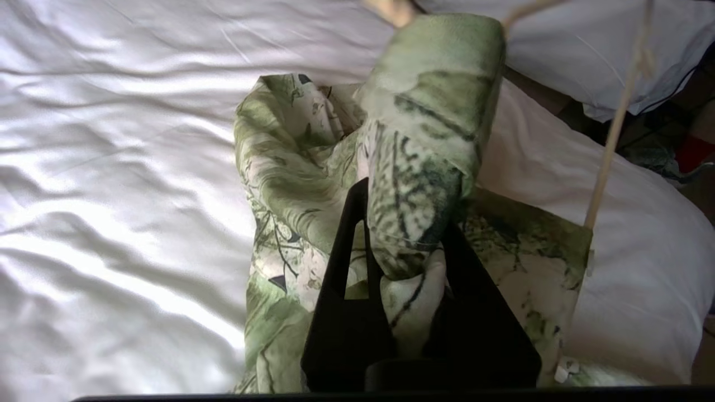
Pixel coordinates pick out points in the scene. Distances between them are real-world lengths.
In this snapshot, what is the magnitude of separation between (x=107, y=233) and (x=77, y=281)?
4.0 centimetres

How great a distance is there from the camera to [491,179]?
1.166 feet

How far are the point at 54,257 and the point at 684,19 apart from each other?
994 mm

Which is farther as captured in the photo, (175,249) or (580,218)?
(580,218)

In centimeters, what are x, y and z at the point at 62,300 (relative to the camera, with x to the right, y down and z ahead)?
(-20.9, 6.5, 25.6)

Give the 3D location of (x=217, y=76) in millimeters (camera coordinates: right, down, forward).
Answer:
(-141, -132, 364)

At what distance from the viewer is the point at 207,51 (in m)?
0.376

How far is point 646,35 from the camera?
711mm

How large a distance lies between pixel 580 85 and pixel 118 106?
0.935 m

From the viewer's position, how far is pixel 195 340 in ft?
0.832

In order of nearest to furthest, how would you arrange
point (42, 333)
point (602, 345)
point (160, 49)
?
point (42, 333) < point (602, 345) < point (160, 49)

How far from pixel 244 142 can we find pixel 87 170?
0.158 m

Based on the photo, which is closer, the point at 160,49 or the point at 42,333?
the point at 42,333

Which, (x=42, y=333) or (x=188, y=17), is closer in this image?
(x=42, y=333)

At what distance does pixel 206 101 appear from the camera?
34.9 cm

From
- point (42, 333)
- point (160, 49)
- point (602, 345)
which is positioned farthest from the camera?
point (160, 49)

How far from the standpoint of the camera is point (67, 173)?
29.6 cm

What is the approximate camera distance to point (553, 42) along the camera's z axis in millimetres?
816

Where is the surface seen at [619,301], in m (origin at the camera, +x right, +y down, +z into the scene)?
(0.235, 0.084, 0.326)

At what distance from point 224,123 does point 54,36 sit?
0.650ft

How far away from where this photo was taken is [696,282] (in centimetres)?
35.6

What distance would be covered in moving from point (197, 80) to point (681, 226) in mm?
514

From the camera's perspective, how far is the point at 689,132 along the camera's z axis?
39.03 inches
